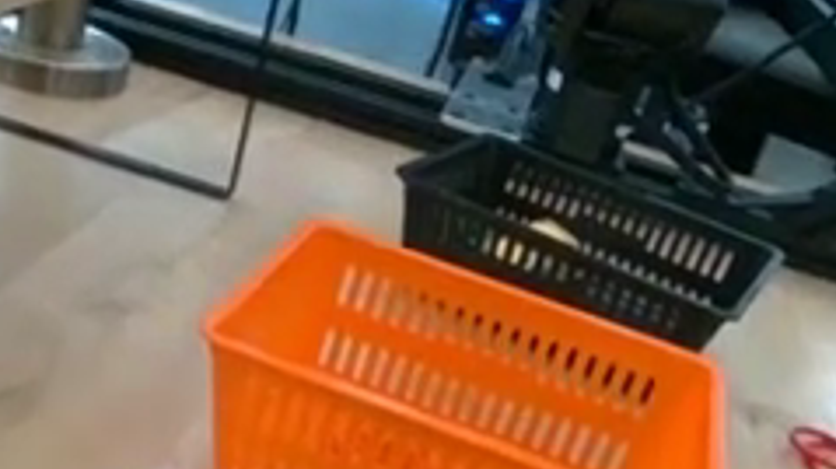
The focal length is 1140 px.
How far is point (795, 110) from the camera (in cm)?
90.3
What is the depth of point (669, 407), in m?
0.39
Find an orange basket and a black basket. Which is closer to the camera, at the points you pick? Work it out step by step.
Orange basket: at (407, 442), depth ≈ 31.5 cm
Black basket: at (638, 285), depth ≈ 46.0 cm
Compare the depths: 31.5 < 46.0
Closer: orange basket
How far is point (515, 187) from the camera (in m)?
0.57
